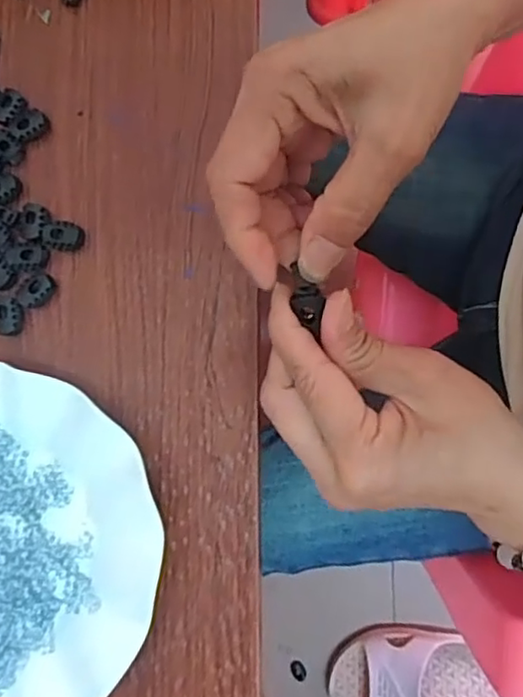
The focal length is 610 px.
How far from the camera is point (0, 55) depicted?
375 mm

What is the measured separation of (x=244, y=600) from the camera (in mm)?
346

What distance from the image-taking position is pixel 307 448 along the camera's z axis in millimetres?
250

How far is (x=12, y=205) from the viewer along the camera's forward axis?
366mm

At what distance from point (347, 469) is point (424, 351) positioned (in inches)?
2.35

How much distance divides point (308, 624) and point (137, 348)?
60.8 cm

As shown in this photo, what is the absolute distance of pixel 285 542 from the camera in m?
0.414

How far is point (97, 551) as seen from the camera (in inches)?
13.57

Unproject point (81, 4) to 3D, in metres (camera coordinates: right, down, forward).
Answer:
(-0.113, -0.219, 0.369)

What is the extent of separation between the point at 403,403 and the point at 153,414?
0.163 meters

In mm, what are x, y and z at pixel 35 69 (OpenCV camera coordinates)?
(-140, -177, 372)

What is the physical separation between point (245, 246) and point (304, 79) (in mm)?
64

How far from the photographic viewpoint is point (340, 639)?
0.836m

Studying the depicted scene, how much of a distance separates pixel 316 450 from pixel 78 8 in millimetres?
314

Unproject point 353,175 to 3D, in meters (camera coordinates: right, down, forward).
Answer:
(0.034, -0.065, 0.218)

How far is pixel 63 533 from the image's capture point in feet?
1.150

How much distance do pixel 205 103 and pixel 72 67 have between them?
0.088 meters

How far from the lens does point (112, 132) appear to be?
0.365 meters
